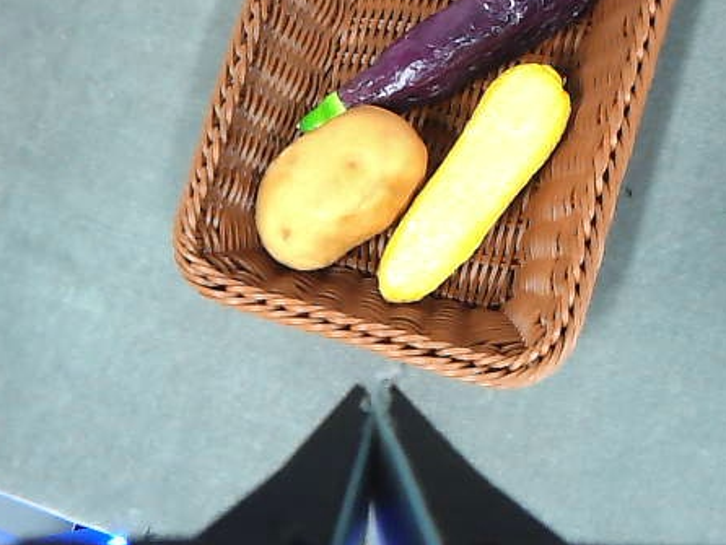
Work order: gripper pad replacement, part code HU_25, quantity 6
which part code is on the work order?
The part code is HU_25.
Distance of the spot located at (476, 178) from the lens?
343 mm
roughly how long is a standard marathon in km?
about 42 km
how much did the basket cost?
can't tell from the photo
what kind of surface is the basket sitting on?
a plain grayish surface
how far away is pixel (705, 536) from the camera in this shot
361 mm
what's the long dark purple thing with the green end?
It looks like an eggplant.
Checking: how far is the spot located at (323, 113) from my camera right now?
376 mm
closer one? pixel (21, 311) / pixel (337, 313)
pixel (337, 313)
